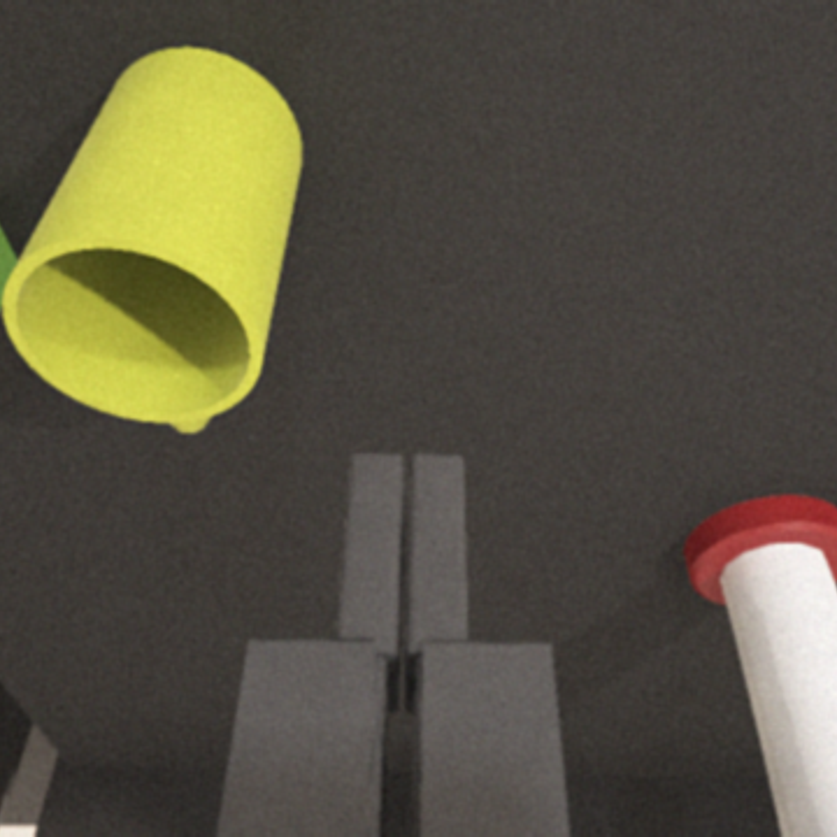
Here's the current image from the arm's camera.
how far is the mug at <177, 198> off the gripper centerline, left or right?

left 61 mm

which one closer to gripper, pixel <545, 605> or pixel <217, 268>?

pixel <217, 268>

How far ahead of your fingertips is the mug at <177, 198>, counting only the way the gripper faces?

98 mm

